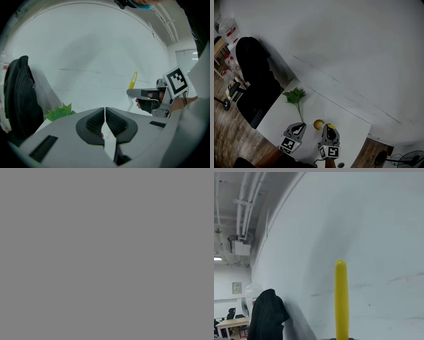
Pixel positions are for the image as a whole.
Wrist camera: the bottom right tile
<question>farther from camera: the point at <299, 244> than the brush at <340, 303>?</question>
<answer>yes</answer>
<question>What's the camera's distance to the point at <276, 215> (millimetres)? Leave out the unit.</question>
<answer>1481</answer>
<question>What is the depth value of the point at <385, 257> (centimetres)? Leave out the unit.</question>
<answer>27.1</answer>
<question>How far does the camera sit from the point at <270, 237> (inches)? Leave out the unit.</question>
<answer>61.0</answer>
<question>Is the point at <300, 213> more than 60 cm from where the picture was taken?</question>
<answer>yes</answer>
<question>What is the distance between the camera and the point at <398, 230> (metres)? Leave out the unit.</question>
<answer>0.254</answer>
